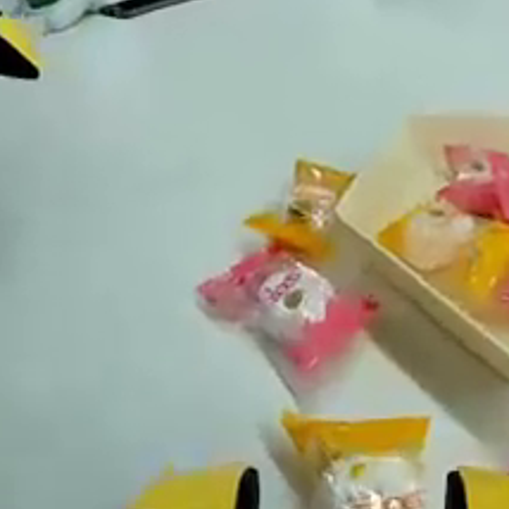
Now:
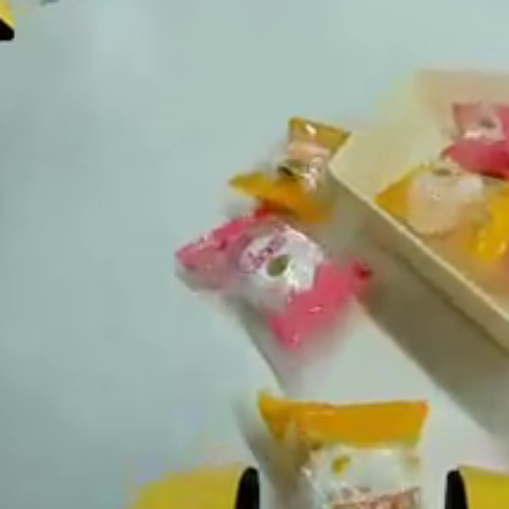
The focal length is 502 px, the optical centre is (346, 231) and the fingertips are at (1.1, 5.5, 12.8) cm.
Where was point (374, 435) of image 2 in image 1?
[385, 446]
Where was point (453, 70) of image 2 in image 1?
[443, 115]
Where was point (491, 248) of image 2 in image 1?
[482, 282]
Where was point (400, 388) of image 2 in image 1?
[405, 406]
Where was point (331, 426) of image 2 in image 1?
[348, 439]
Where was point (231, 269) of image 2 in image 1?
[250, 303]
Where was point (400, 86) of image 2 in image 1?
[395, 131]
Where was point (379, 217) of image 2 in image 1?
[381, 255]
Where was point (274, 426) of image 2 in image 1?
[298, 440]
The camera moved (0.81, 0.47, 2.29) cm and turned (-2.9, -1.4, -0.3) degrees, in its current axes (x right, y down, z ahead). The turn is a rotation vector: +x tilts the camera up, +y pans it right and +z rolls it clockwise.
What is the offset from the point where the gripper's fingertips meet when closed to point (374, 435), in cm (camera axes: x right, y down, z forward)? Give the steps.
In image 1: (385, 446)
Lens distortion: too large to triangulate
Depth by eye ≈ 13.4 cm
Right of the camera ≈ 0.8 cm
Down from the camera ≈ 5.8 cm
Offset = (right, down, depth) - fingertips = (0.8, 5.8, 13.4) - (1.1, 5.5, 12.8) = (-0.3, 0.3, 0.6) cm
Between the fingers? maybe
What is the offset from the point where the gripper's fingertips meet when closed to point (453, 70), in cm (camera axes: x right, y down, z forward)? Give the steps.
In image 1: (443, 115)
Lens distortion: too large to triangulate
Depth by eye ≈ 28.0 cm
Right of the camera ≈ 6.3 cm
Down from the camera ≈ -9.5 cm
Offset = (right, down, depth) - fingertips = (6.3, -9.5, 28.0) - (1.1, 5.5, 12.8) = (5.2, -15.0, 15.2) cm
Between the fingers? no
